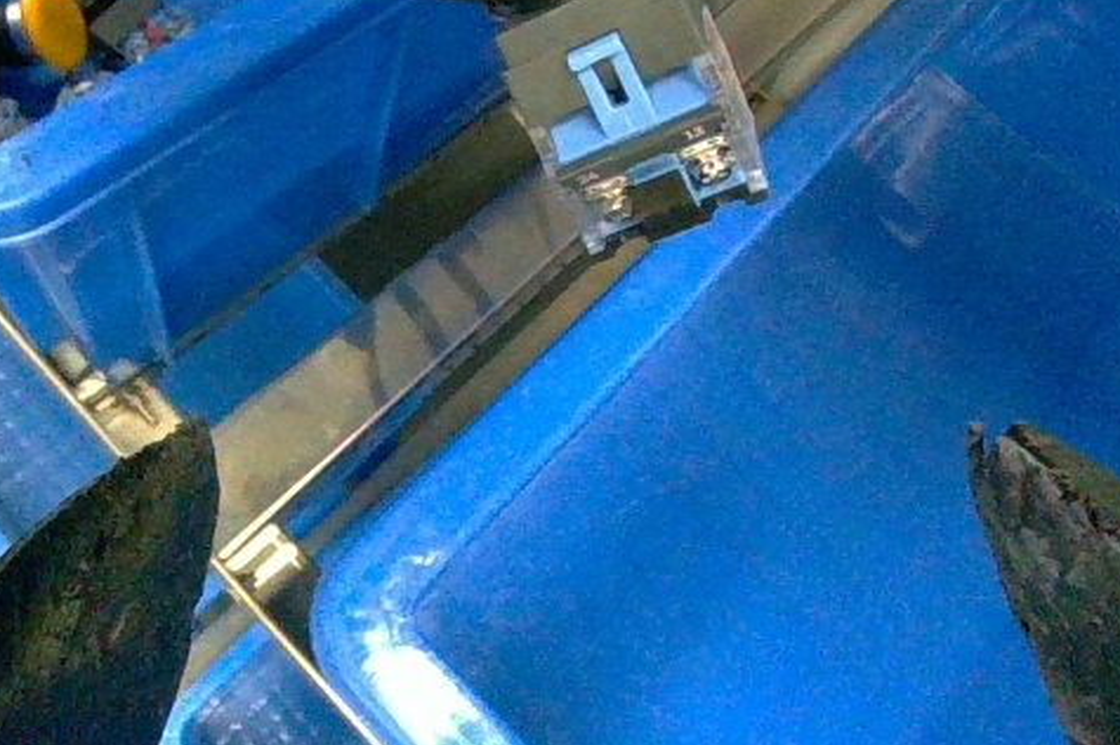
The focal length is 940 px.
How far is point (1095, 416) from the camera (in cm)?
46.4
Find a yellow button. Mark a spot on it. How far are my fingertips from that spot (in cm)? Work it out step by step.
Where the fingertips would meet: pixel (586, 458), depth ~ 10.0 cm
Yellow button: pixel (53, 22), depth ~ 38.3 cm
Ahead = object depth - fingertip depth = 38.3 - 10.0 = 28.3 cm
Right of the fingertips ~ -19.6 cm
Down from the fingertips ~ -11.5 cm
Straight-line distance = sqrt(ahead**2 + right**2 + down**2) = sqrt(28.3**2 + (-19.6)**2 + (-11.5)**2) = 36.3 cm
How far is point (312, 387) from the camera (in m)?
0.341
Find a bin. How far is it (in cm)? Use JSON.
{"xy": [692, 571], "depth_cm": 36.5}
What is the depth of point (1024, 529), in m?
0.092
